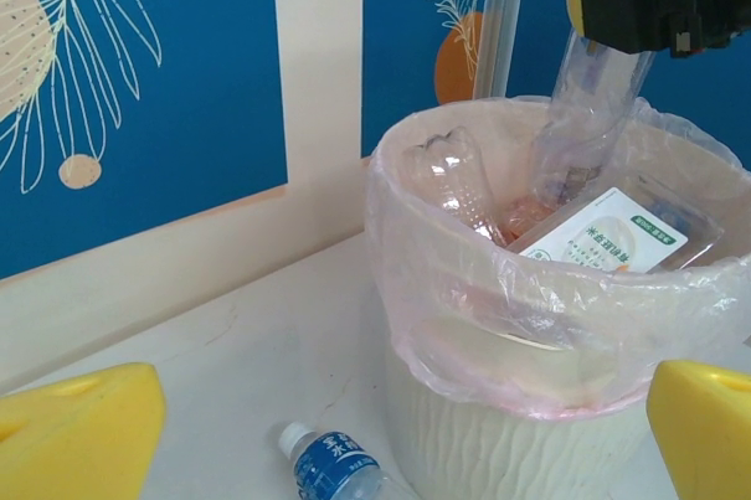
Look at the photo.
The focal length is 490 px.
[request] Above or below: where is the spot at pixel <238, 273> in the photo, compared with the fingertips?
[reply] above
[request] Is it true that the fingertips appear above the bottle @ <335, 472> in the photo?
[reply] yes
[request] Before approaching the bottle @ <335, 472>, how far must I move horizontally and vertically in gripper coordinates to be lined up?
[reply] left by 5 centimetres; down by 28 centimetres
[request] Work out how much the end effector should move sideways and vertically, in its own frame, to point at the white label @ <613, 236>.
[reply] right by 13 centimetres; down by 8 centimetres
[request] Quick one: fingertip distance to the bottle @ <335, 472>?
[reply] about 34 centimetres
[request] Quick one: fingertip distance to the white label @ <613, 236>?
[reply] about 25 centimetres
